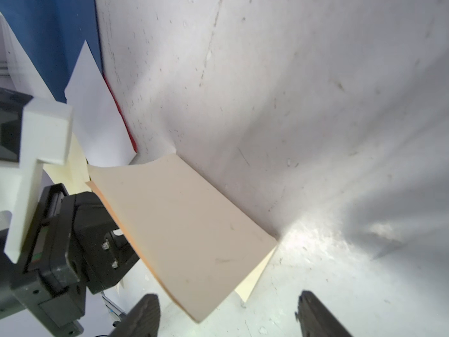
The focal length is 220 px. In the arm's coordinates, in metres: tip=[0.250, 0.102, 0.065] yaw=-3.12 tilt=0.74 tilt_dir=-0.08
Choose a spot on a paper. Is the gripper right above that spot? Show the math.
Paper: at (112, 154)
Spot straight below the gripper: (288, 242)
Gap right in the picture: about -0.239 m
Gap up in the picture: about 0.005 m
Picture right, in the arm's axes = (cos(yaw), sin(yaw)) = (cos(-3.12), sin(-3.12)) = (-1.000, -0.022)
Picture up, in the arm's axes = (-sin(yaw), cos(yaw)) = (0.022, -1.000)
Move = gap right * picture right + gap up * picture up = -0.239 * (-1.000, -0.022) + 0.005 * (0.022, -1.000) = (0.239, 0.000) m
New position = tip + move = (0.250, 0.102) + (0.239, 0.000) = (0.489, 0.102) m
Length of the move = sqrt(0.239^2 + 0.000^2) = 0.239 m
Lined up (within 0.02 m)? 0.239 >= 0.02, so no
